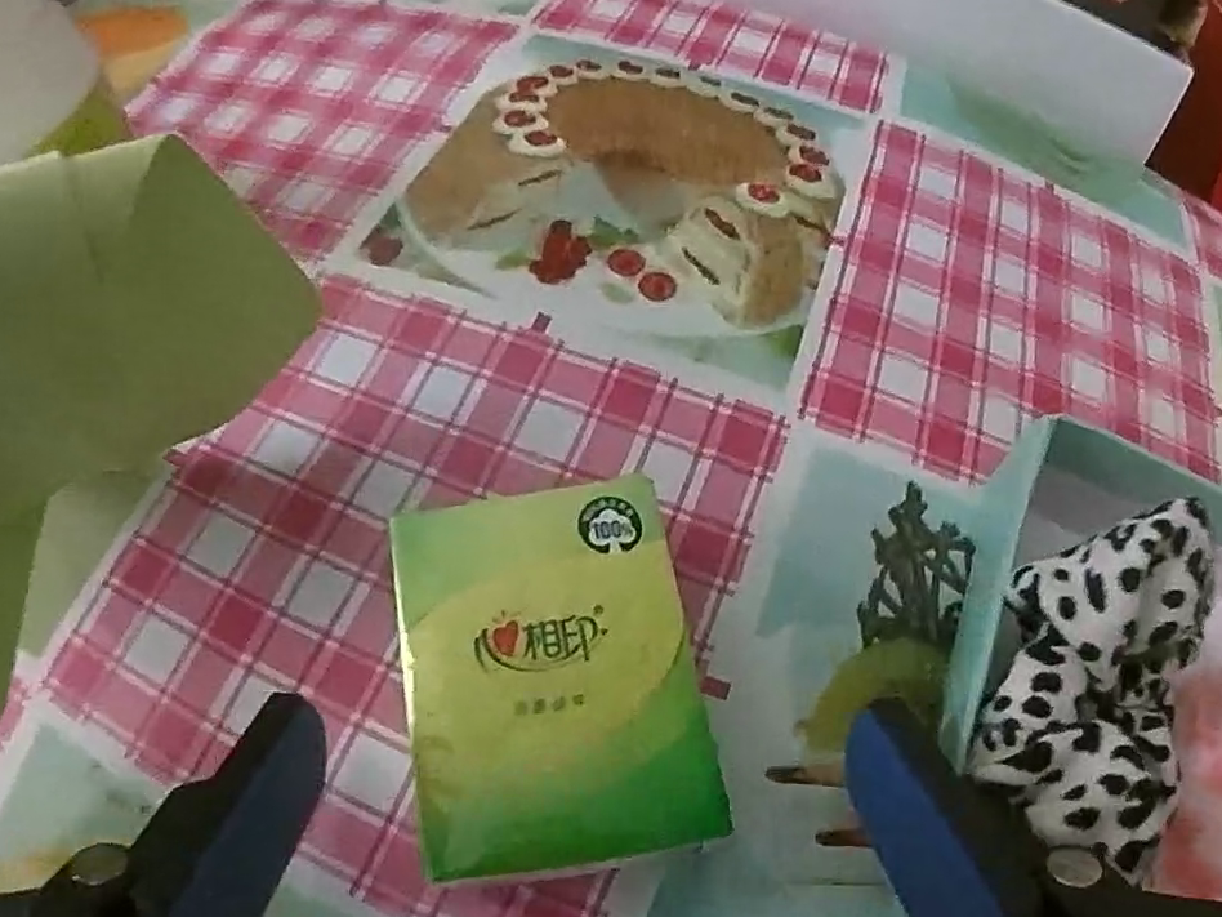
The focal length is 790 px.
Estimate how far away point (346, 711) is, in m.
0.139
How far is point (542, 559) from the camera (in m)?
0.128
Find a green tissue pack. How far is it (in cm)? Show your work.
Location: (561, 733)
Opposite edges: (408, 704), (690, 660)
Size in pixels = √((690 - 408)² + (704 - 660)²) = 285 px
Physical size ≈ 4.4 cm
Depth = focal length × physical size / size in pixels = 790 × 4.4 / 285 = 12.2 cm
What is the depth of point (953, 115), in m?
0.226
